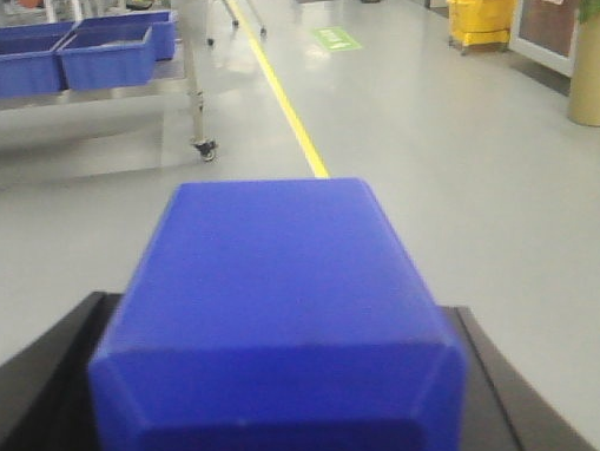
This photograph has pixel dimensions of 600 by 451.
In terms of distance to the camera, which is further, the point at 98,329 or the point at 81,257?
the point at 81,257

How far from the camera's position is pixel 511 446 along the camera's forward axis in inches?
3.11

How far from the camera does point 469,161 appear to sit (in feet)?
8.021

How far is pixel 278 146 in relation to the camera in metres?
2.724

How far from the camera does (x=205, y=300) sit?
85 millimetres

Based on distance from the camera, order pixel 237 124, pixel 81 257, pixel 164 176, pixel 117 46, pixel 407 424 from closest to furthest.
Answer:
pixel 407 424 → pixel 81 257 → pixel 117 46 → pixel 164 176 → pixel 237 124

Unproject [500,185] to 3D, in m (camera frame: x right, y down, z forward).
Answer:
(0.749, -0.149, 2.245)

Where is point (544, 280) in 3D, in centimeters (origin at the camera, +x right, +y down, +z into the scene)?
(69.7, 15.7, 173.0)

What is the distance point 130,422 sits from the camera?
6.8cm

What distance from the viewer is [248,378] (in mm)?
73

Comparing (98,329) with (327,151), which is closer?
(98,329)

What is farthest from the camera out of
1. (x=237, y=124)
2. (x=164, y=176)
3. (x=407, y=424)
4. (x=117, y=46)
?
(x=237, y=124)

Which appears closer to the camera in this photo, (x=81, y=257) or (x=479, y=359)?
(x=479, y=359)

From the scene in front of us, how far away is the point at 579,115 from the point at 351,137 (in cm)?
98.1

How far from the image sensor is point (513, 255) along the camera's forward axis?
1.849 meters

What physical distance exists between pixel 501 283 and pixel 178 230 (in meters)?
1.735

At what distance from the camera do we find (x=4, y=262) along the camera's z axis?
1.980m

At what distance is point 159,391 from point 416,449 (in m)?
0.031

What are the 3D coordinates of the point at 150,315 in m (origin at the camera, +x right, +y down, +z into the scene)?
(-0.021, 0.013, 0.081)

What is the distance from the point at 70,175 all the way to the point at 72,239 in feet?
1.823

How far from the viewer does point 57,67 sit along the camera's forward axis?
2.239 metres

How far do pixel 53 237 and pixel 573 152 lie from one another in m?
2.079
